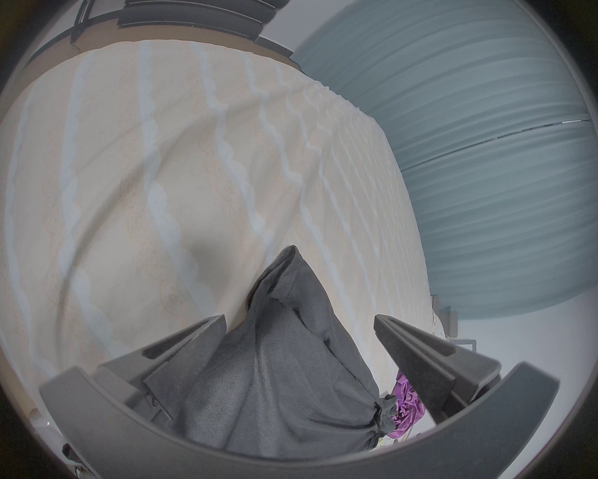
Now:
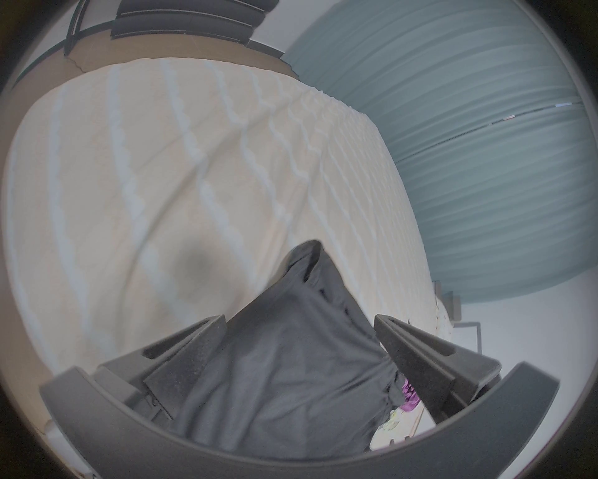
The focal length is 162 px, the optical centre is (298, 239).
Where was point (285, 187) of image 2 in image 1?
[269, 193]
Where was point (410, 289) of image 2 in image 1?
[409, 308]
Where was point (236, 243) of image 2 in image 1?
[189, 270]
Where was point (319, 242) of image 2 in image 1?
[308, 269]
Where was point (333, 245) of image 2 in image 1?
[327, 268]
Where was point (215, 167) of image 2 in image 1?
[173, 164]
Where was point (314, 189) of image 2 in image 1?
[308, 196]
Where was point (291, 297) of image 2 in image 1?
[265, 342]
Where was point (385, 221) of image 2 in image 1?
[389, 236]
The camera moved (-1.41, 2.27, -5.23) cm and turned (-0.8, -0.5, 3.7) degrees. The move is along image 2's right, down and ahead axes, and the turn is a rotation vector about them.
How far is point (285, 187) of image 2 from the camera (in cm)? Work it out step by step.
In image 1: (269, 193)
Lens distortion: small
Corrected for the turn = (269, 193) rotated by (0.8, 0.5, -3.7) degrees = (267, 193)
Disparity in x = 267 − 285 = -18 px
Pixels from centre = 267 − 298 = -31 px
Depth = (focal length × move right − pixels from centre × move ahead) / disparity = (162 × (-1.41) − (-31) × (-5.23)) / (-18) = (-228.42 − 162.13) / (-18) = -390.55 / (-18) = 21.7 cm
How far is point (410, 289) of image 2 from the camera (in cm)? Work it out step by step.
In image 1: (409, 308)
Lens distortion: too large to triangulate
Depth by eye ≈ 55.8 cm
